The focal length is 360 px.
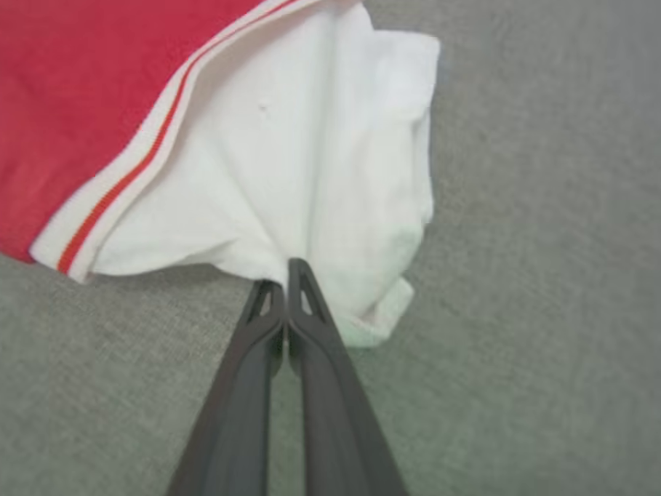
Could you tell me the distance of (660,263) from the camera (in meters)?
0.16

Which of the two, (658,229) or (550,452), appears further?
(658,229)

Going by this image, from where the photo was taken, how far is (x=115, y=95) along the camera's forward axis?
114 millimetres

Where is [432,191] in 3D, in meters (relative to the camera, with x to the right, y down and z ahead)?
(0.038, -0.021, 0.140)

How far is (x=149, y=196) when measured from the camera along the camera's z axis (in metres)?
0.11

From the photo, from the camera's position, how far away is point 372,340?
0.12m

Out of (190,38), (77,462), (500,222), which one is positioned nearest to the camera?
(77,462)

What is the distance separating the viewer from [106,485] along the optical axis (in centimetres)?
9.7

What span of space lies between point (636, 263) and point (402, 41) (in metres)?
0.13

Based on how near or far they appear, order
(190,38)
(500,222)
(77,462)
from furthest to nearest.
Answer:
(500,222)
(190,38)
(77,462)

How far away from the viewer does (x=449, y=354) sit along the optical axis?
127 millimetres

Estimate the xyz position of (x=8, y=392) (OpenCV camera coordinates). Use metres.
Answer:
(-0.102, 0.046, 0.096)

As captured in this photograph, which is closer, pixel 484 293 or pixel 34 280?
pixel 34 280

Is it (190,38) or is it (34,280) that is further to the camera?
(190,38)

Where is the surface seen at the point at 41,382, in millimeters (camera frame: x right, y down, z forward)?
(-91, 43, 98)

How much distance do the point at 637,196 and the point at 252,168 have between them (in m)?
0.17

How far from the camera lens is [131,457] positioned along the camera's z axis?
0.328ft

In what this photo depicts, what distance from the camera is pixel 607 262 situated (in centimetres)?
15.3

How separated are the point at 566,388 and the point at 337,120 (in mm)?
125

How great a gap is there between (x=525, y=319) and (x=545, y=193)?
0.05m

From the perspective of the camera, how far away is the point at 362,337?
0.380ft

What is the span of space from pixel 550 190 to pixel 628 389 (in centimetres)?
8.0

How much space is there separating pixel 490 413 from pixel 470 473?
20mm
